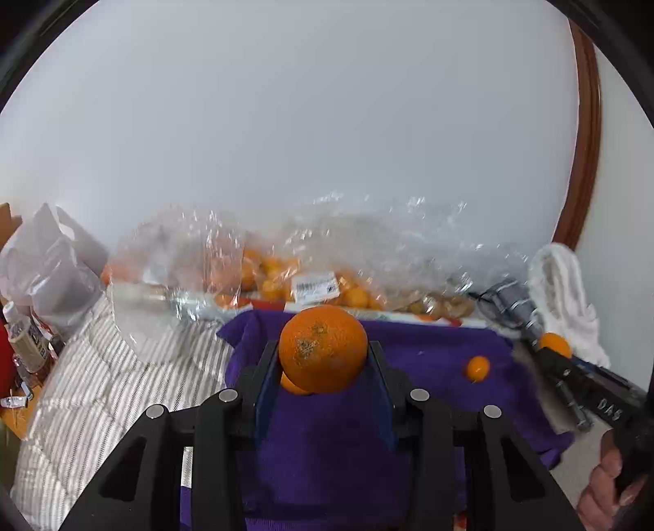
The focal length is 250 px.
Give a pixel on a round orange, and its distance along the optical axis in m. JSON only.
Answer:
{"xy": [323, 347], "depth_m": 0.099}

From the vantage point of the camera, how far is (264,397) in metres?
0.08

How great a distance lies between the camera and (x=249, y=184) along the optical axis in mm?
339

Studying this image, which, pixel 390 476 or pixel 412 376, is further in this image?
pixel 412 376

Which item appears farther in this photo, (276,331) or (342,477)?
(276,331)

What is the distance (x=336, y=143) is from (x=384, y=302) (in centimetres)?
23.6

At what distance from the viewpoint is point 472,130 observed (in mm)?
316

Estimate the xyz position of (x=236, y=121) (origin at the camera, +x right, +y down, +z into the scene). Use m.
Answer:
(-0.123, -0.230, 0.289)

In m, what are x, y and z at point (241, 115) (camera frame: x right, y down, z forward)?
(-0.115, -0.238, 0.285)

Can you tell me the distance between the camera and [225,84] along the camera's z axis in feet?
0.83

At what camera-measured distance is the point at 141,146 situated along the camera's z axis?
27.7cm

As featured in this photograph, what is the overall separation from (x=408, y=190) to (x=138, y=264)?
0.40 m

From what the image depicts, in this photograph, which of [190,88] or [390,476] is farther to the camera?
[190,88]

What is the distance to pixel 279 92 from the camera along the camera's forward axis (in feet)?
0.90

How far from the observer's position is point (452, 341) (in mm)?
288

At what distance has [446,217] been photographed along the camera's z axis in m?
0.32

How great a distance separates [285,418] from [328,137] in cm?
35.0

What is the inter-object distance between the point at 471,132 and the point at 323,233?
32.0 cm
